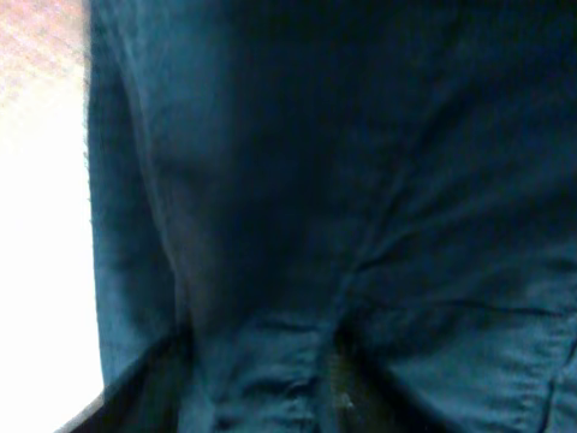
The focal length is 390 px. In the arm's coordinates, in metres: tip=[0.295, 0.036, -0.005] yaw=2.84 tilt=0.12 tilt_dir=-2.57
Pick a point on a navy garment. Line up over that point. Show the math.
Navy garment: pixel (364, 155)
Spot straight below the gripper: (251, 342)
Gap right in the picture ≈ 0.025 m
Gap up in the picture ≈ 0.049 m
Picture right, in the arm's axes = (cos(yaw), sin(yaw)) = (cos(2.84), sin(2.84)) = (-0.955, 0.297)
Picture up, in the arm's axes = (-sin(yaw), cos(yaw)) = (-0.297, -0.955)
Move = gap right · picture right + gap up · picture up = 0.025 · (-0.955, 0.297) + 0.049 · (-0.297, -0.955) = (-0.038, -0.039) m
New position = tip + move = (0.295, 0.036) + (-0.038, -0.039) = (0.257, -0.003) m
Length of the move = √((-0.038)² + (-0.039)²) = 0.054 m
Already lined up (within 0.02 m)? 0.054 ≥ 0.02, so no
